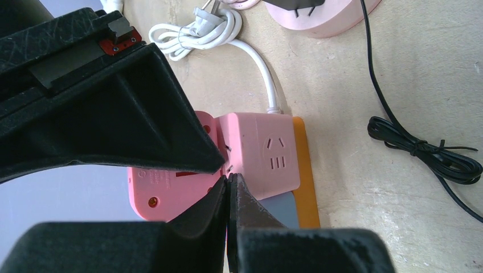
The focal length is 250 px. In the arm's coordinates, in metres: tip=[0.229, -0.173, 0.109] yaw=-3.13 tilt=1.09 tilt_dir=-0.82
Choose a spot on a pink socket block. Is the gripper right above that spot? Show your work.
Pink socket block: at (256, 135)
Where the gripper would land: (269, 170)
Offset right in the picture ≈ -0.009 m
Offset up in the picture ≈ 0.024 m
Picture right, in the arm's axes = (cos(yaw), sin(yaw)) = (cos(-3.13), sin(-3.13)) = (-1.000, -0.012)
Picture up, in the arm's axes = (-sin(yaw), cos(yaw)) = (0.012, -1.000)
Move = offset right · picture right + offset up · picture up = -0.009 · (-1.000, -0.012) + 0.024 · (0.012, -1.000) = (0.009, -0.024) m
Target = tip + move = (0.229, -0.173) + (0.009, -0.024) = (0.238, -0.197) m
Length of the move = √(0.009² + (-0.024)²) = 0.026 m
Lined up (within 0.02 m)? 0.026 ≥ 0.02, so no
